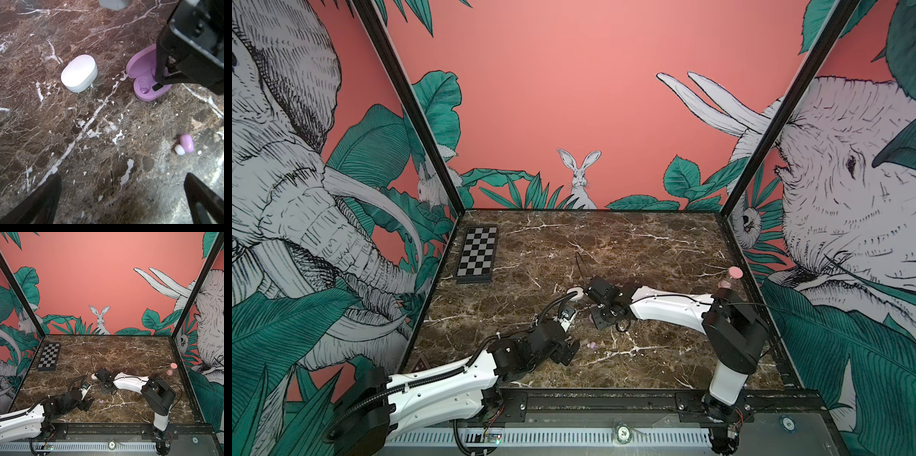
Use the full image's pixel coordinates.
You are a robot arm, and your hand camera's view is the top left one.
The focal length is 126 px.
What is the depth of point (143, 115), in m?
0.186
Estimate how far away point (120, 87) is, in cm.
20.4
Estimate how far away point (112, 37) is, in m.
0.243
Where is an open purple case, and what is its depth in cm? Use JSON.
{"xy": [141, 85], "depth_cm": 18.5}
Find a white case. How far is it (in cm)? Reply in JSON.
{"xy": [79, 73], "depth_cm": 19.0}
